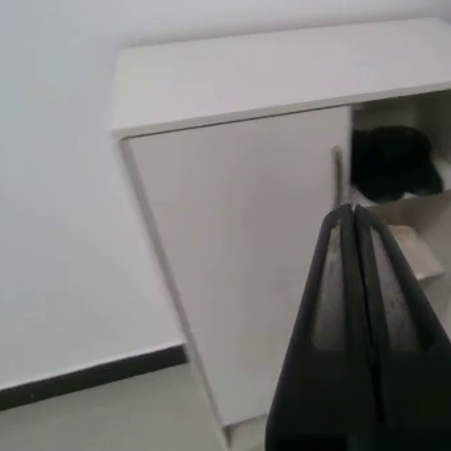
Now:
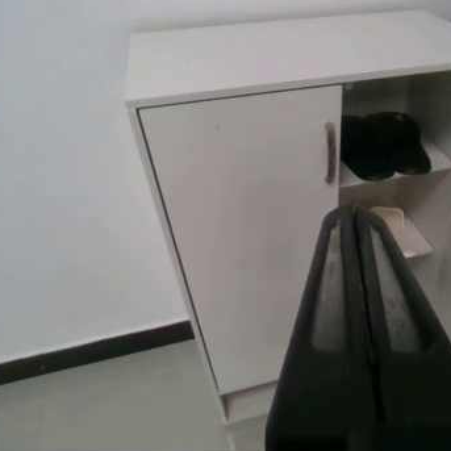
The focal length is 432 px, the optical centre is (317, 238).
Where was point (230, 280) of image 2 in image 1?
[231, 312]
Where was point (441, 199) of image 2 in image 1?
out of view
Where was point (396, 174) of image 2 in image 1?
[406, 194]
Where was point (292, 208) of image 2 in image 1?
[296, 236]
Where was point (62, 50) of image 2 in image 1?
[49, 68]
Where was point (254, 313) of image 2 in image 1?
[257, 344]
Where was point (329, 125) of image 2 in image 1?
[336, 149]
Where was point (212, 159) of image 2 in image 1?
[208, 189]
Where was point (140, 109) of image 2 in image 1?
[128, 138]
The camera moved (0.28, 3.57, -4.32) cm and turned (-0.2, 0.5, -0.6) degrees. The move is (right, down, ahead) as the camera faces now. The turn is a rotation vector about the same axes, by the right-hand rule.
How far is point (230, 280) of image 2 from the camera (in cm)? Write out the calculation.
Same point in image 1: (231, 312)
Lens distortion: small
Corrected for the turn = (231, 312) rotated by (0.2, -0.5, 0.6) degrees = (226, 310)
Disparity in y = 310 − 280 = 30 px
Pixels from centre = 310 − 238 = 72 px
Depth = (focal length × move down − pixels from centre × move ahead) ÷ disparity = (432 × 3.57 − 72 × (-4.32)) ÷ 30 = (1542.24 − (-311.04)) ÷ 30 = 1853.28 ÷ 30 = 61.8 cm
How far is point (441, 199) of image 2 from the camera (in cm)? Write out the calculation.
Same point in image 1: out of view, so can't triangulate
Depth ≈ 76.9 cm
